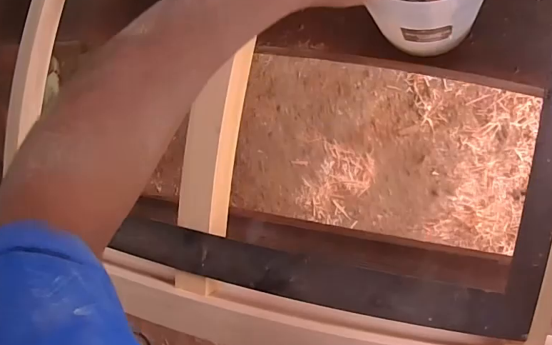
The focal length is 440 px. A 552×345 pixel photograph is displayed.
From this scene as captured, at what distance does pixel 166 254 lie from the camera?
0.496m

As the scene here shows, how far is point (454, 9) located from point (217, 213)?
1.050 ft

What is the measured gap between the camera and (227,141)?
0.486m

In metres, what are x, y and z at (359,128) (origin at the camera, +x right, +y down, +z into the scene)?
(0.252, -0.134, 1.314)

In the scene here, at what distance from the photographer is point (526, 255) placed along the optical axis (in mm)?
362

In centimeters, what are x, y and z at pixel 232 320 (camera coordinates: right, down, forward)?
(-5.3, 15.4, 45.1)

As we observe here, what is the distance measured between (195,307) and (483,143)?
1.067 meters

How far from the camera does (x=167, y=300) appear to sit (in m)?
0.486

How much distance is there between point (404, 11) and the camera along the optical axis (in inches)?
13.64

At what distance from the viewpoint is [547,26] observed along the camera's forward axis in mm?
424

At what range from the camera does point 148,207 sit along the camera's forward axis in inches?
24.09

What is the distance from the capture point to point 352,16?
0.516 meters

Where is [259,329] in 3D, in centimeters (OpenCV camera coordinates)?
(-2.3, 16.0, 43.9)

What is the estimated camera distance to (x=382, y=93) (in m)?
1.303

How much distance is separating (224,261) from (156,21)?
0.954 feet
